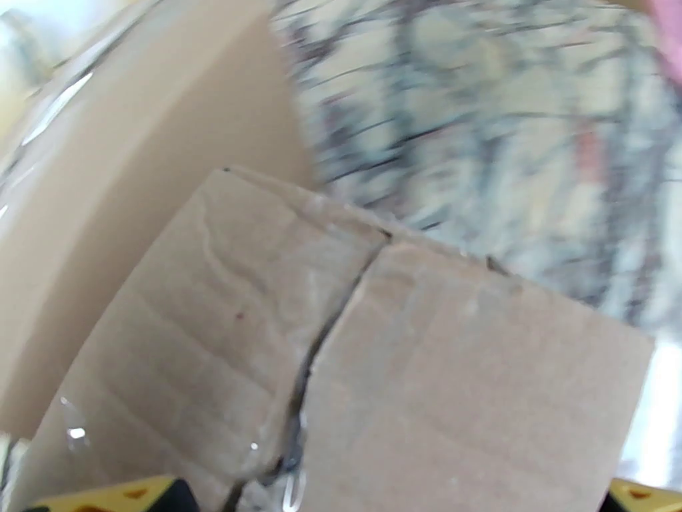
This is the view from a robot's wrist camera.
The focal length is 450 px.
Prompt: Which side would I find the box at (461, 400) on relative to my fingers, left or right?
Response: right

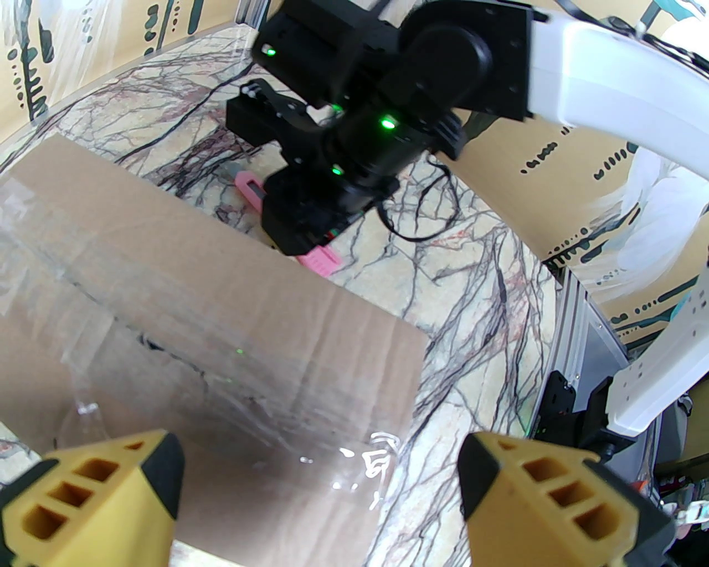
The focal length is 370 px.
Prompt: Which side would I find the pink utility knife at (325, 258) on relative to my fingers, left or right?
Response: right

